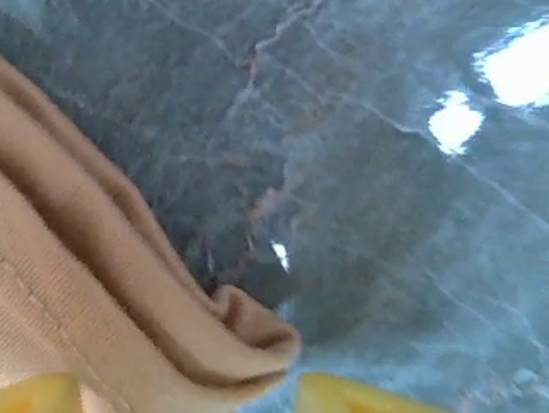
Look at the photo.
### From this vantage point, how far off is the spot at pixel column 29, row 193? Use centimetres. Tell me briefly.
From the lens, the spot at pixel column 29, row 193 is about 8.1 centimetres away.

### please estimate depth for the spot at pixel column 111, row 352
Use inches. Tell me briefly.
The spot at pixel column 111, row 352 is at a depth of 3.4 inches.

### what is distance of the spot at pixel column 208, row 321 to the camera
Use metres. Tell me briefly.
Along the camera's viewing axis, the spot at pixel column 208, row 321 is 0.089 metres out.

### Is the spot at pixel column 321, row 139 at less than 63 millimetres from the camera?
nope

